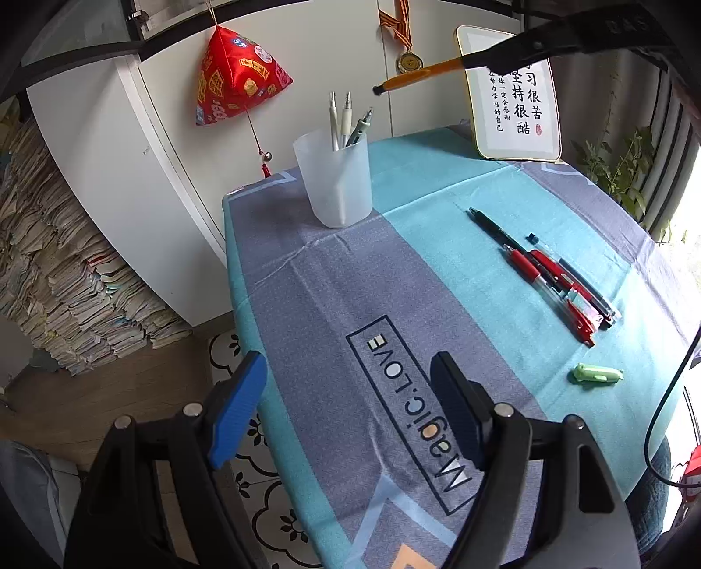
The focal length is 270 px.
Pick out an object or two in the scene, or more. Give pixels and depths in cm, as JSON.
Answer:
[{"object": "orange pen", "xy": [420, 74], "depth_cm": 14.1}, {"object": "frosted pen cup", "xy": [335, 181], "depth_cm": 24.8}, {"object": "table", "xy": [306, 280], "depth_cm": 25.5}]

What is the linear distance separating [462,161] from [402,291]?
261 millimetres

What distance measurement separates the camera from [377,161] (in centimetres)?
37.5

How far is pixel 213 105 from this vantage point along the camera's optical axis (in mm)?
346

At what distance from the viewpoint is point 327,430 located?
171 millimetres

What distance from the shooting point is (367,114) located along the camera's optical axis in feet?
0.698

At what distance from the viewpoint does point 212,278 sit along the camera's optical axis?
676 millimetres

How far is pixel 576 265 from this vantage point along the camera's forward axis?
22.3 centimetres

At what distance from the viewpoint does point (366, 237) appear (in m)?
0.278

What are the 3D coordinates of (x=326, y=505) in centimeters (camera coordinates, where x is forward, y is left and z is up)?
(13.7, 1.8, -15.0)

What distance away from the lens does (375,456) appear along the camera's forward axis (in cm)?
15.6

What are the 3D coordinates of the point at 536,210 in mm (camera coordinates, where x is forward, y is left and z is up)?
(278, -239, 97)

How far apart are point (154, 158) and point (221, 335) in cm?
62.8

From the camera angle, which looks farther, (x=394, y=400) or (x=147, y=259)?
(x=147, y=259)

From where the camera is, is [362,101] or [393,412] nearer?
[393,412]

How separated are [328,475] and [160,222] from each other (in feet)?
1.998

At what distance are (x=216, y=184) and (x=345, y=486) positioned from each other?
0.641 metres

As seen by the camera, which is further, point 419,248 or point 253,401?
point 419,248
